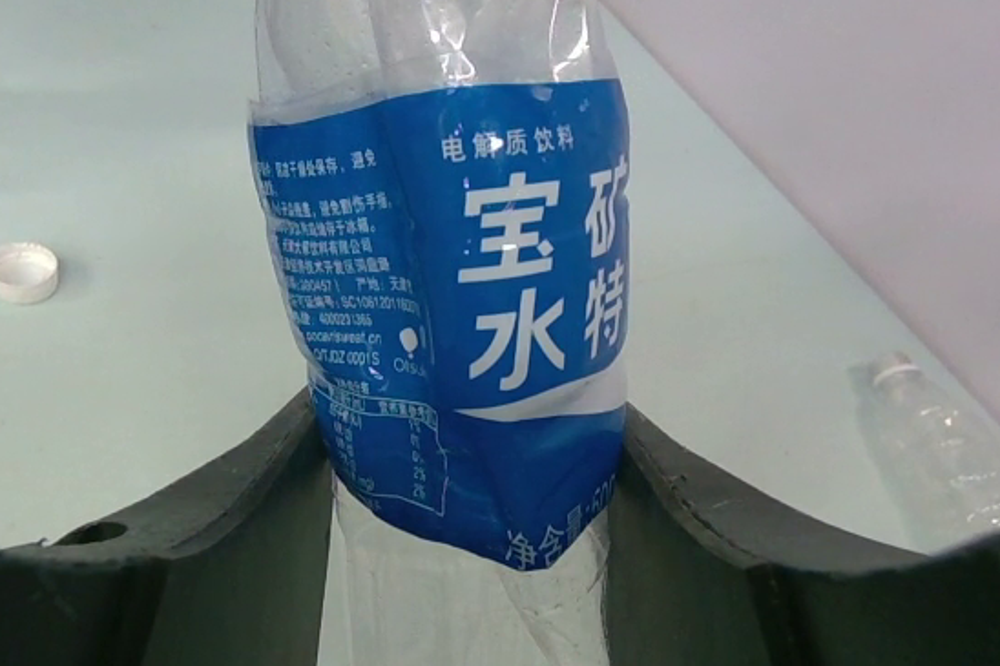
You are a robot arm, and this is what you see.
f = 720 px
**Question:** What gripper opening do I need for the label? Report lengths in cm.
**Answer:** 4.9 cm

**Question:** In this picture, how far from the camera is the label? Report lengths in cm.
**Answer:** 8.6 cm

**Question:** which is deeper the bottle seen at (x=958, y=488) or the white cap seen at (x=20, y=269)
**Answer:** the bottle

